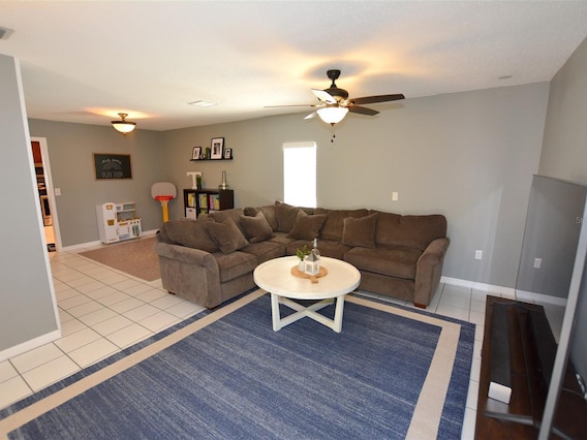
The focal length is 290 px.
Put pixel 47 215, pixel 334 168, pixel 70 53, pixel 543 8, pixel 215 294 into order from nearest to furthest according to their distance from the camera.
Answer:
pixel 543 8
pixel 70 53
pixel 215 294
pixel 334 168
pixel 47 215

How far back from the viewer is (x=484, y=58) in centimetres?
253

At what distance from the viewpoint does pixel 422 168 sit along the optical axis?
156 inches

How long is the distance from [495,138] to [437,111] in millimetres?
749

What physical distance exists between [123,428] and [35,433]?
0.52 metres

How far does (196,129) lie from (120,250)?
302 centimetres

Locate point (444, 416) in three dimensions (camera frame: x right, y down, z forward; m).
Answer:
(0.97, 1.27, 1.89)

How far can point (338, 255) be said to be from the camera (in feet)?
12.3

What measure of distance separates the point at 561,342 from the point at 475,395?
1162 millimetres

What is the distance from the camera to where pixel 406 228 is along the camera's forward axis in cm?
386

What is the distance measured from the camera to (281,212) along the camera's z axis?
485cm

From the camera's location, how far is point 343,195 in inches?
182

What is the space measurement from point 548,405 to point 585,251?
0.67 metres

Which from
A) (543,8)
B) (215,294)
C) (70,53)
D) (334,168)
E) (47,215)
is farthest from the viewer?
(47,215)

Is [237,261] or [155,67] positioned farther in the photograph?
[237,261]

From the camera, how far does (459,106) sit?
3655mm

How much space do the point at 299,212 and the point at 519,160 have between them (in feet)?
9.40

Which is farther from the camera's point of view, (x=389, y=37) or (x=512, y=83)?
(x=512, y=83)

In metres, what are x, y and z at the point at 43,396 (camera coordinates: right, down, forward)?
(-1.78, 1.26, 1.97)

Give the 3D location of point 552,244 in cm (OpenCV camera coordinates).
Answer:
(137, 13, 158)

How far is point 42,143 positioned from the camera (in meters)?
5.05

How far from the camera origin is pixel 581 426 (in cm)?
132

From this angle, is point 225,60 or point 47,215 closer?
point 225,60
